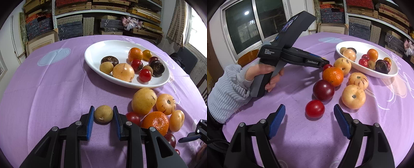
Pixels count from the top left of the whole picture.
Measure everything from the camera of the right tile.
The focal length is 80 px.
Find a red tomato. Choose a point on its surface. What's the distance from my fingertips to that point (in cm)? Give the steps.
Where the fingertips would meet: pixel (309, 107), depth ≈ 12.9 cm
Red tomato: pixel (315, 109), depth ≈ 11.8 cm
Ahead = object depth − fingertip depth = 11.8 − 12.9 = -1.1 cm
Right of the fingertips ≈ 0.8 cm
Down from the fingertips ≈ 0.0 cm
Straight-line distance = √(ahead² + right² + down²) = √((-1.1)² + 0.8² + 0.0²) = 1.4 cm
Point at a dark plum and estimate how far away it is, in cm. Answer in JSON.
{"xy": [323, 90], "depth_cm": 13.3}
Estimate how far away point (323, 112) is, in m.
0.121
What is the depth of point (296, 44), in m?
0.448
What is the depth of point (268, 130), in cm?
6.1
